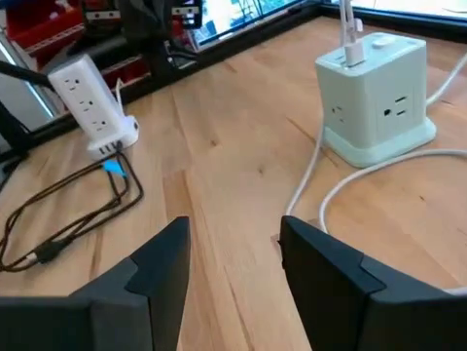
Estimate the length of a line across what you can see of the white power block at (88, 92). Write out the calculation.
Actual span ≈ 14.1 cm
Opposite edges: (72, 61), (117, 146)
Apparent span = sqrt((117 - 72)^2 + (146 - 61)^2) = 96 px
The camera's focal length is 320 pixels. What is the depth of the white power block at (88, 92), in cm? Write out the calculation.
Depth = focal length * actual span / apparent span = 320 * 14.1 / 96 = 47.0 cm
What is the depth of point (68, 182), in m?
0.492
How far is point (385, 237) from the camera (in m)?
0.222
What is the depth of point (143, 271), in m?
0.066
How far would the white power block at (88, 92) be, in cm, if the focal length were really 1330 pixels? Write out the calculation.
Depth = focal length * actual span / apparent span = 1330 * 14.1 / 96 = 195.3 cm
